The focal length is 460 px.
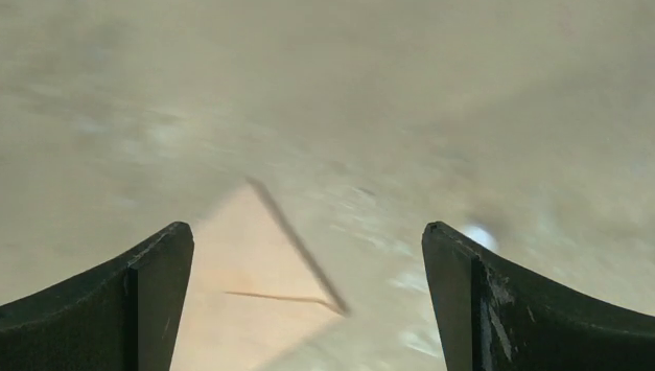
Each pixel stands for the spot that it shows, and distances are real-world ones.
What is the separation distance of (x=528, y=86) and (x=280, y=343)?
0.231 meters

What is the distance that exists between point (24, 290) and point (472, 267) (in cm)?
42.2

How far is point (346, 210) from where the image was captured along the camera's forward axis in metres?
0.297

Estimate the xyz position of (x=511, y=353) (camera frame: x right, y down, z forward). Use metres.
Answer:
(0.042, 0.038, 0.104)

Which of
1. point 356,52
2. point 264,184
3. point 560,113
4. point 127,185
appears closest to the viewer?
point 560,113

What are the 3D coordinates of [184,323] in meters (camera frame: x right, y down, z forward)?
(-0.110, 0.106, 0.343)

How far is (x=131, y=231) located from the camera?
0.352 metres

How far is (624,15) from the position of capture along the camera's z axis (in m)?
0.241

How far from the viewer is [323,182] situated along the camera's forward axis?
30.0cm

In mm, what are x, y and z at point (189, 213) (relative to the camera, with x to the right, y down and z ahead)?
(-103, 21, 334)

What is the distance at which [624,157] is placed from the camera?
0.247 m

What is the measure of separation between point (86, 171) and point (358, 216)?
0.748 feet

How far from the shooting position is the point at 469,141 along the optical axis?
0.270 metres

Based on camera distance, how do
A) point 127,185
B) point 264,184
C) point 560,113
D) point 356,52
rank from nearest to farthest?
point 560,113, point 356,52, point 264,184, point 127,185

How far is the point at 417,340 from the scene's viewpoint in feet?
0.957

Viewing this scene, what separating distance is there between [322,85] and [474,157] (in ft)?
0.345

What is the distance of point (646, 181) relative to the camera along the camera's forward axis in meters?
0.245

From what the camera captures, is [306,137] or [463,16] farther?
[306,137]

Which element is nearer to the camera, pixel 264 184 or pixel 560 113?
pixel 560 113

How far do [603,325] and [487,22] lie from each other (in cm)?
22.2

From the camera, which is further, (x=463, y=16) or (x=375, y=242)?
(x=375, y=242)

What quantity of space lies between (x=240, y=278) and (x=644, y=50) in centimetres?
27.9

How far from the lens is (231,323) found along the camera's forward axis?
0.330 metres
